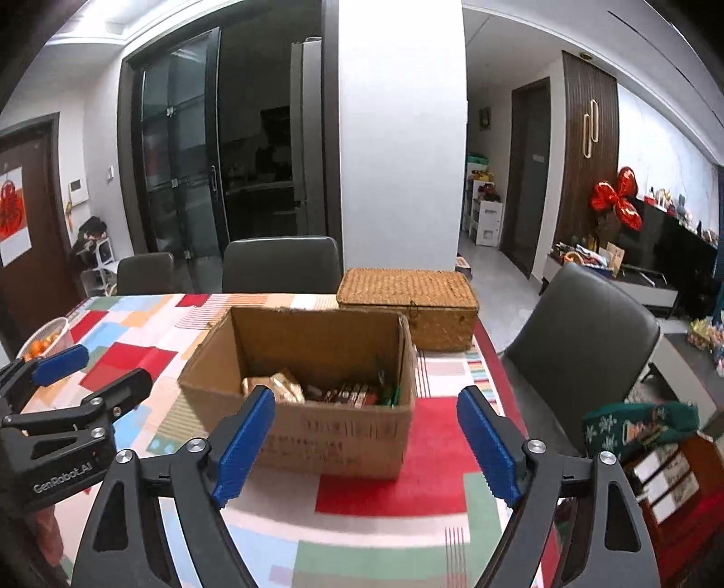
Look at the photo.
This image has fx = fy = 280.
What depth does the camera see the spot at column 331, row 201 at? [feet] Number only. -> 4
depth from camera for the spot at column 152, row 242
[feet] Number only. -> 5
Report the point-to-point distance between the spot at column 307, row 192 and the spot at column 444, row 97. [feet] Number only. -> 3
